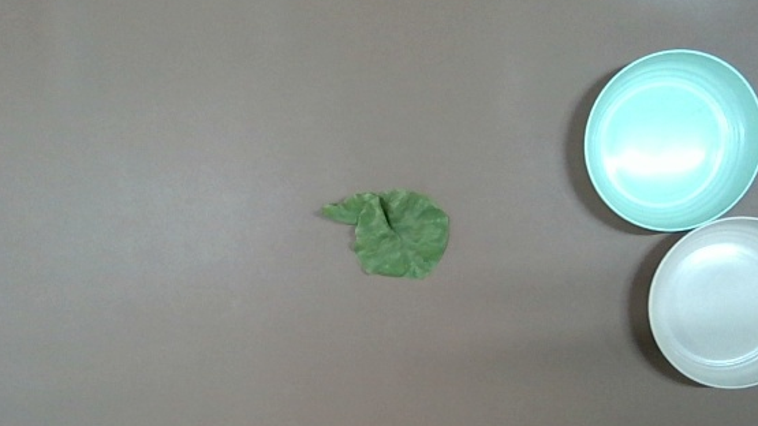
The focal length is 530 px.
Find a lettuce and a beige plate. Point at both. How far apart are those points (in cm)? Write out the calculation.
Lettuce: pixel (395, 235), depth ≈ 62.5 cm
Beige plate: pixel (727, 303), depth ≈ 61.7 cm
Gap in the image plane ≈ 39.8 cm
Depth gap = 62.5 - 61.7 = 0.8 cm
Total distance = sqrt(gap in the image plane^2 + depth gap^2) = sqrt(39.8^2 + 0.8^2) = 39.8 cm
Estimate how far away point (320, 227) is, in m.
0.630
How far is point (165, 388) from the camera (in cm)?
65.2
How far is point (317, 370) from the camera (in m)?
0.645
